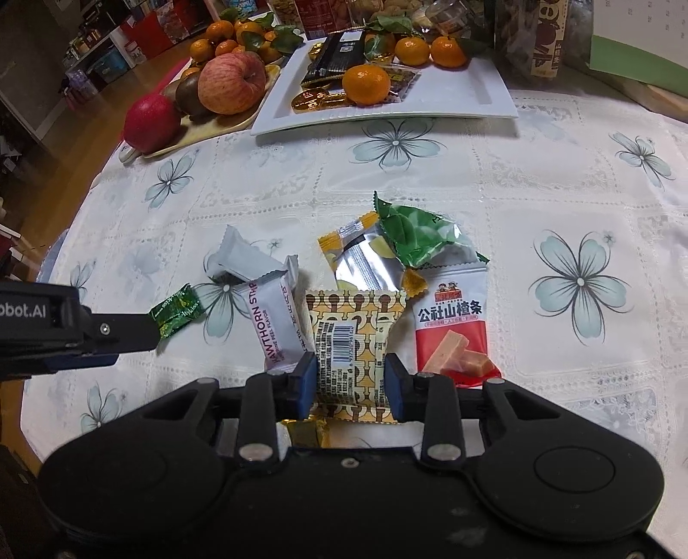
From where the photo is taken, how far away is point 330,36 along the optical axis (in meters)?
0.33

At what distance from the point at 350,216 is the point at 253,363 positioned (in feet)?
0.40

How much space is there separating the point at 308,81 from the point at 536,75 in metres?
0.25

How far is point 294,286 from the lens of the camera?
0.20 m

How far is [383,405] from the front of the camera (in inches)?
5.33

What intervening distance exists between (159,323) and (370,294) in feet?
0.55

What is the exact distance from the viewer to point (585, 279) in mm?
172

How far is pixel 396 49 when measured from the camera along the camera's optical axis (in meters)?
0.29

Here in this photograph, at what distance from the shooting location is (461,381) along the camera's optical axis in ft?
0.52

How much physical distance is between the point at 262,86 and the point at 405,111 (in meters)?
0.18

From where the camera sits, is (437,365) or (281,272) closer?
(437,365)

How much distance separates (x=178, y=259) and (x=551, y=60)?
1.362 ft

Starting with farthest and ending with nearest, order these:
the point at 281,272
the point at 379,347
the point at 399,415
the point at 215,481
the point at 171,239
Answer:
the point at 171,239 → the point at 281,272 → the point at 379,347 → the point at 399,415 → the point at 215,481

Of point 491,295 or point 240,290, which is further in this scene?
point 240,290

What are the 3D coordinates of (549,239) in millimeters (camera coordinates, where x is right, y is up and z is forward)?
(135, 29, 189)

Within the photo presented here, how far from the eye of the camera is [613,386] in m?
0.14

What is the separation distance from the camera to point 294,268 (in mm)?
205

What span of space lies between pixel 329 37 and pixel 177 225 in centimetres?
30.9

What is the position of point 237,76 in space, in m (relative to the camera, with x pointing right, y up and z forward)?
(-0.122, 0.218, 0.274)

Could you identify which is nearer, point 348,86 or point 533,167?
point 533,167

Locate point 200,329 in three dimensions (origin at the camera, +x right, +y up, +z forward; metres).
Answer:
(-0.112, -0.035, 0.217)

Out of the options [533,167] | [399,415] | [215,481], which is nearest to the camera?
[215,481]

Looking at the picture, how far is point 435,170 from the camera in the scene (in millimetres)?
230
